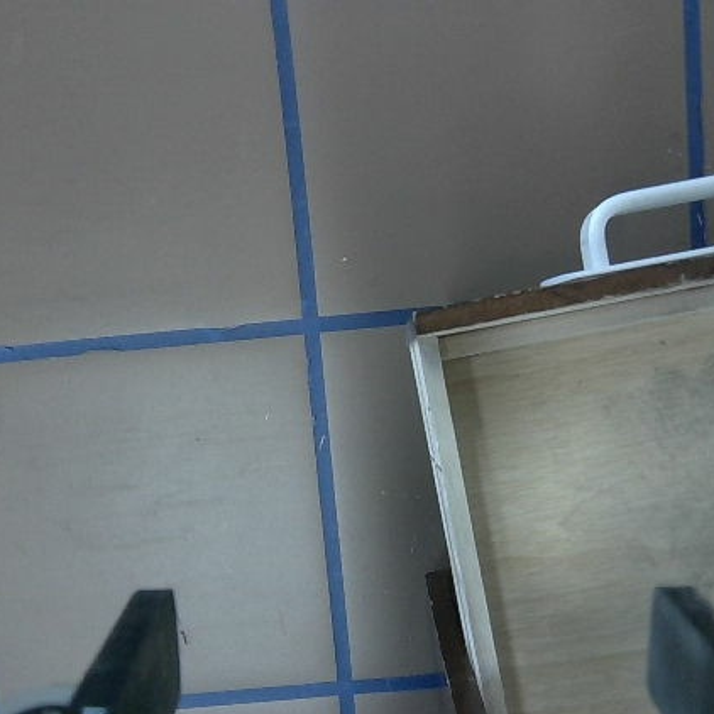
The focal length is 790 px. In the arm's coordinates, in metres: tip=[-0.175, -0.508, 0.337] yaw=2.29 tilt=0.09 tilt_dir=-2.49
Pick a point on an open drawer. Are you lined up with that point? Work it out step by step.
Open drawer: pixel (648, 510)
Going straight down, the gripper lands at: (385, 401)
Error right in the picture ≈ 0.123 m
Error up in the picture ≈ -0.039 m
Picture right, in the arm's axes = (cos(yaw), sin(yaw)) = (cos(2.29), sin(2.29)) = (-0.659, 0.752)
Picture up, in the arm's axes = (-sin(yaw), cos(yaw)) = (-0.752, -0.659)
Move = error right × picture right + error up × picture up = 0.123 × (-0.659, 0.752) + (-0.039) × (-0.752, -0.659) = (-0.052, 0.118) m
New position = tip + move = (-0.175, -0.508) + (-0.052, 0.118) = (-0.227, -0.390) m
Distance to move = √((-0.052)² + 0.118²) = 0.129 m
Lined up (within 0.02 m)? 0.129 ≥ 0.02, so no
